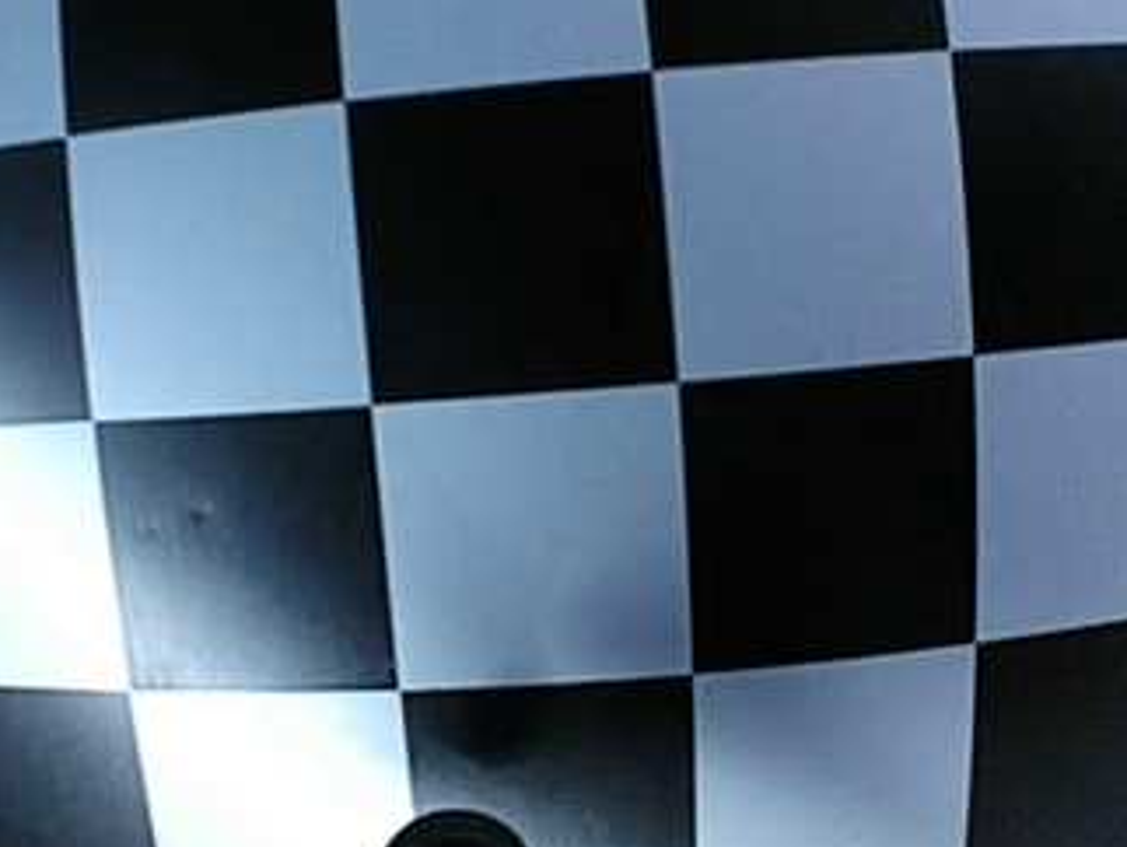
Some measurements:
Q: Does the checks measure less than 15 mm from side to side? Reply YES or NO.
A: NO
